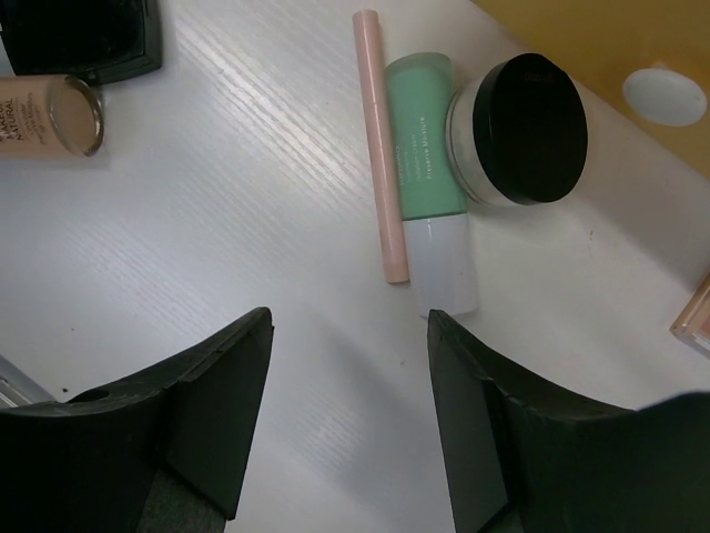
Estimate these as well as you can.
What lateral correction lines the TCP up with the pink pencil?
Right: 0.6 centimetres
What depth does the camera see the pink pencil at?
About 21.0 centimetres
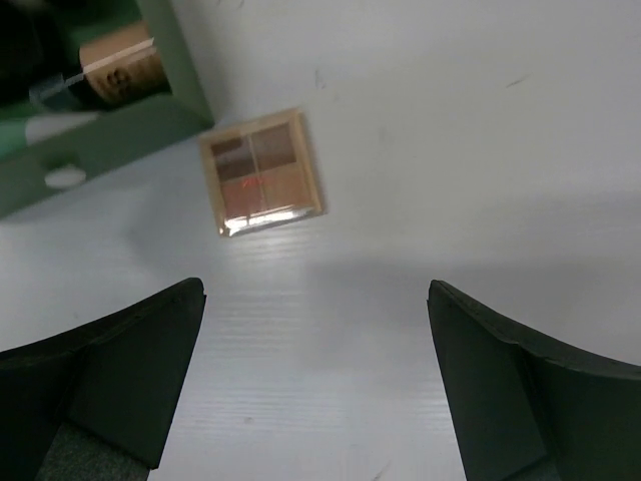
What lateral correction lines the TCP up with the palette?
Left: 4.1 centimetres
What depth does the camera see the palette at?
About 24.9 centimetres
